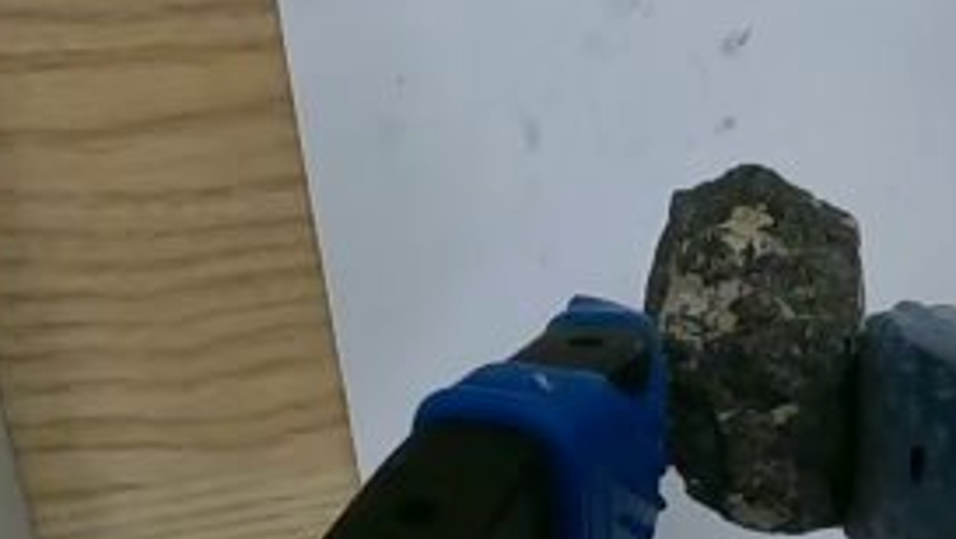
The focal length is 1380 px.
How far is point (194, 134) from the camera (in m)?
0.16
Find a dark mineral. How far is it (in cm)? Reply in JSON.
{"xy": [758, 264], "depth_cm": 13.7}
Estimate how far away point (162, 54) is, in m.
0.16
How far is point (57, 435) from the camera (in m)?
0.17
